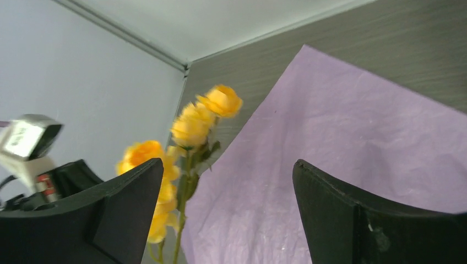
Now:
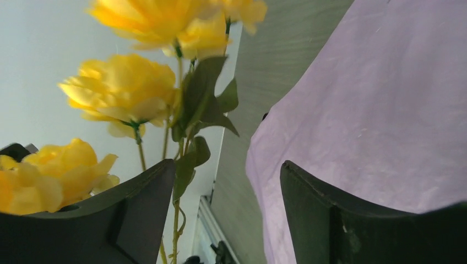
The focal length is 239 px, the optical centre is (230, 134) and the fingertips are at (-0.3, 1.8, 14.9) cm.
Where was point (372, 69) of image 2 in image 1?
[268, 147]
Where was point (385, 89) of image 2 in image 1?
[276, 160]
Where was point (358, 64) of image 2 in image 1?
[260, 145]
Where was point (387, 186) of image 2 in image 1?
[281, 221]
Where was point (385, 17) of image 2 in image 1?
[274, 120]
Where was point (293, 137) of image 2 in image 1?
[218, 195]
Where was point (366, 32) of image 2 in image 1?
[264, 126]
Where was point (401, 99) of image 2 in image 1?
[285, 166]
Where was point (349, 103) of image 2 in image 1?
[256, 169]
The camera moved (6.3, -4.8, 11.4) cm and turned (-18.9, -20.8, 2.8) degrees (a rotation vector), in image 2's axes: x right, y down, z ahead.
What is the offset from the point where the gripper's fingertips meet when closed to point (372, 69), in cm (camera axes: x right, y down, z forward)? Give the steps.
Same point in image 1: (268, 147)
Lens distortion: small, but the parallax is too slight for a reliable depth
Estimated depth ≈ 28.7 cm
Right of the camera ≈ 17.2 cm
Down from the camera ≈ -8.0 cm
Offset = (right, down, depth) − fingertips = (17.2, -8.0, 28.7) − (-0.3, 1.8, 14.9) = (17.5, -9.8, 13.8) cm
Between the fingers? no
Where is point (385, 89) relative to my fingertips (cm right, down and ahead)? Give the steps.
Same point in image 1: (276, 160)
Lens distortion: small
Without the rotation = (276, 160) rotated by (18.9, 20.8, -2.8) degrees = (380, 72)
Shift in y = 72 − 89 = -17 px
Pixels from centre = 72 − 134 = -62 px
Depth = (focal length × move down − pixels from centre × move ahead) / shift = (239 × (-4.8) − (-62) × 11.4) / (-17) = (-1147.2 − (-706.8)) / (-17) = -440.4 / (-17) = 25.9 cm
Right of the camera ≈ 17.0 cm
Down from the camera ≈ -5.0 cm
Offset = (right, down, depth) − fingertips = (17.0, -5.0, 25.9) − (-0.3, 1.8, 14.9) = (17.3, -6.8, 11.0) cm
Between the fingers? no
